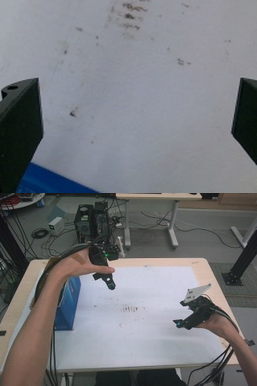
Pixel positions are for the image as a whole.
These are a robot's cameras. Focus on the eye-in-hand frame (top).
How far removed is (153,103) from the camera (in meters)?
0.32

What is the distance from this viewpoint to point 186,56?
1.022 feet

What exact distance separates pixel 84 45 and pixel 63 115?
8.9 cm

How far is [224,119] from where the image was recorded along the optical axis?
12.70 inches

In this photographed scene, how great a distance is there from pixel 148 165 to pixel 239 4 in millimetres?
218

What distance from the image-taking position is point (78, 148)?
1.074 feet

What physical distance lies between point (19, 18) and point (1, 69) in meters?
0.07

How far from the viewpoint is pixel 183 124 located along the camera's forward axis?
323 mm

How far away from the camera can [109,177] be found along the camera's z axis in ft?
1.09

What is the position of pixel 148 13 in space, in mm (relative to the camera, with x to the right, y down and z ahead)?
(23, -96, 304)

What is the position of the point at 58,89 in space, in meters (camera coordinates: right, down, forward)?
(-0.085, -0.009, 0.317)

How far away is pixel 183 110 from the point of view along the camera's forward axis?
32.1 cm

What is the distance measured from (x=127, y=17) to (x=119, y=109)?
0.11 m

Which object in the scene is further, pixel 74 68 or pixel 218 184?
pixel 218 184

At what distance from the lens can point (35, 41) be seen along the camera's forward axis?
1.013ft

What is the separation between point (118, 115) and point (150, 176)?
0.09 meters

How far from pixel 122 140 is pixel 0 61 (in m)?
0.18

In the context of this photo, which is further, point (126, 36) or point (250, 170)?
point (250, 170)

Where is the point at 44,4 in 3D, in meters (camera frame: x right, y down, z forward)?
(-0.100, -0.109, 0.303)

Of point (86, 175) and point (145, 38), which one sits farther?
point (86, 175)

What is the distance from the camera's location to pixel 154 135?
32.5cm
